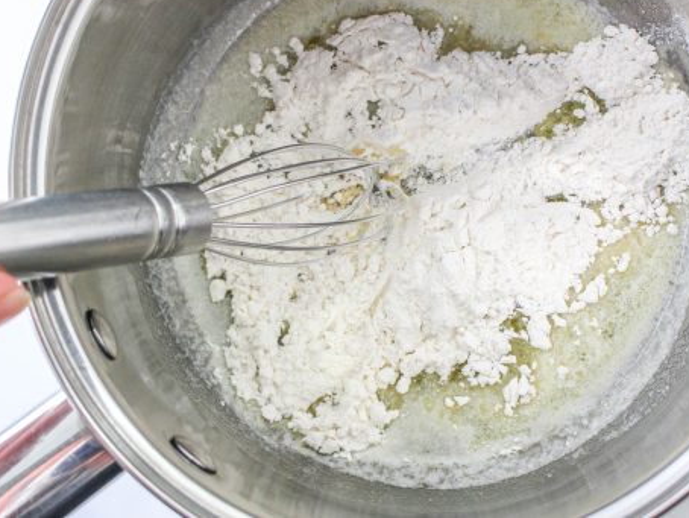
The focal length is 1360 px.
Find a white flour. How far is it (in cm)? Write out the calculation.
Location: (456, 214)
Edge pixels: (237, 388), (651, 50)
Span in pixels = √((651 − 237)² + (388 − 50)²) = 534 px
Physical span ≈ 16.9 cm
Depth = focal length × physical span ÷ span in pixels = 1360 × 16.9 ÷ 534 = 43.0 cm
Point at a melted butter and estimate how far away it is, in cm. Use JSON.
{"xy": [588, 333], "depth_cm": 43.5}
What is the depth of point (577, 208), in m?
0.435
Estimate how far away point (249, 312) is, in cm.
42.9
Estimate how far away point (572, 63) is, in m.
0.441
